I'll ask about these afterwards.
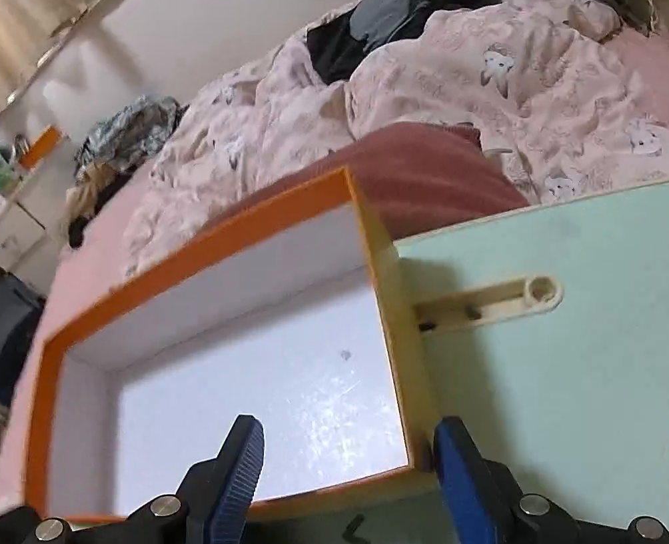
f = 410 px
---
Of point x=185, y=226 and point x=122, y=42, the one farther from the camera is point x=122, y=42.
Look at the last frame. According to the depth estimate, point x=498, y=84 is 0.47 m from the camera.
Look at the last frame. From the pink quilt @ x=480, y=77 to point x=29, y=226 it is 1.42 m.
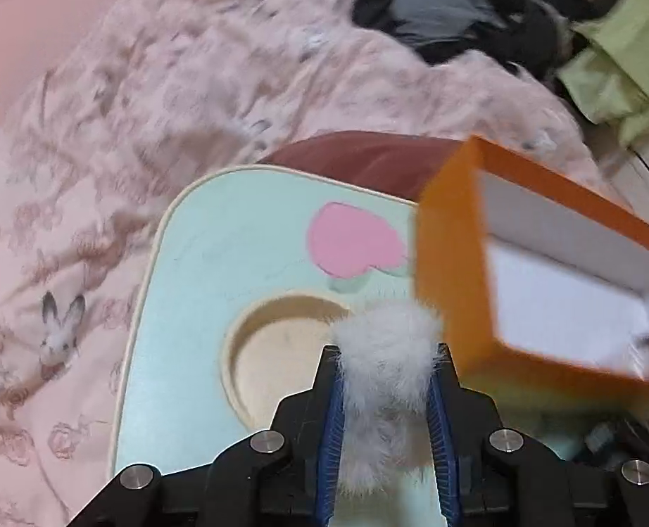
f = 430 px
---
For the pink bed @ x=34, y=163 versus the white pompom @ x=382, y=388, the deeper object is the pink bed.
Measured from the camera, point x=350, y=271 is 0.23 m away.
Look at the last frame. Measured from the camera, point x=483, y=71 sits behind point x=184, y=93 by 0.19 m.
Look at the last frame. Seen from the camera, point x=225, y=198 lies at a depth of 0.23 m.
